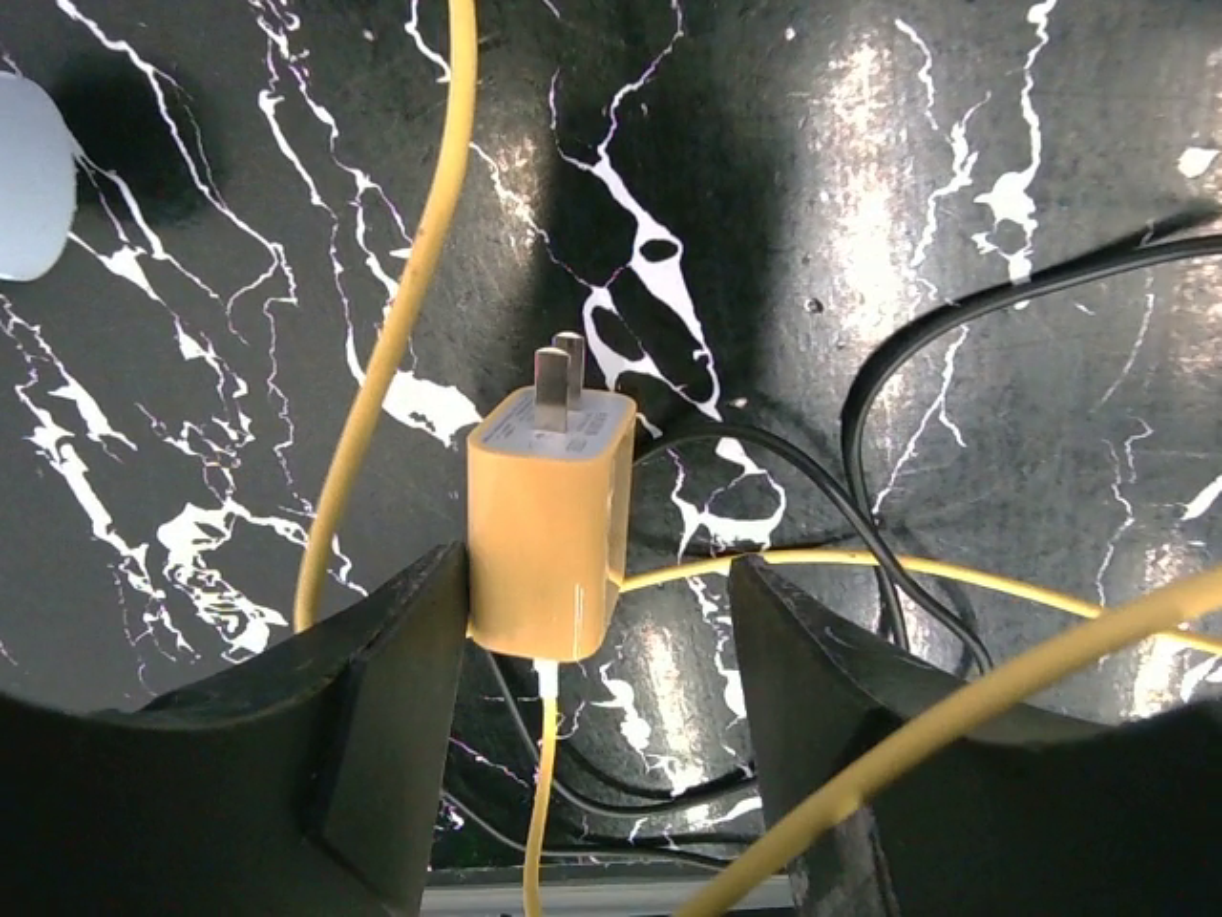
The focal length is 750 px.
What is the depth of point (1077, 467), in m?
0.164
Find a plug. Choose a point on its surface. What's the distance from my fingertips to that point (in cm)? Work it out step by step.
Where the fingertips would meet: at (604, 562), depth ≈ 14.9 cm
Plug: at (548, 457), depth ≈ 13.0 cm
Forward = object depth − fingertip depth = 13.0 − 14.9 = -1.9 cm
Right of the fingertips ≈ -0.9 cm
Down from the fingertips ≈ -2.1 cm
Distance = √(forward² + right² + down²) = √((-1.9)² + (-0.9)² + (-2.1)²) = 3.0 cm
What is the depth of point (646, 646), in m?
0.202
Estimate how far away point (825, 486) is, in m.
0.169
